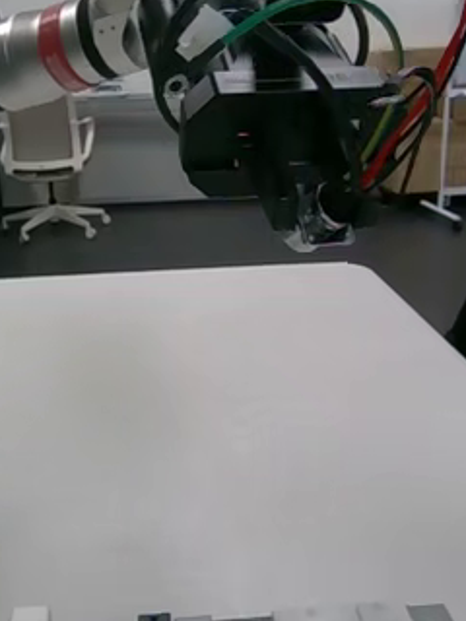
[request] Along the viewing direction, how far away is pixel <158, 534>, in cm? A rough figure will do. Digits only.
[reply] 58
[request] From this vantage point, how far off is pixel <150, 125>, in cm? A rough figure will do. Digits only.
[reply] 537
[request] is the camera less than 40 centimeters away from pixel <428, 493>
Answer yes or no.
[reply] no
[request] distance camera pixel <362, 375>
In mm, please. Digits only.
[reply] 868
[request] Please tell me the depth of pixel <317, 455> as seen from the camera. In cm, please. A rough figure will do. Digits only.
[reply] 70
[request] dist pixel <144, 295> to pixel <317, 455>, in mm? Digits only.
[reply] 531
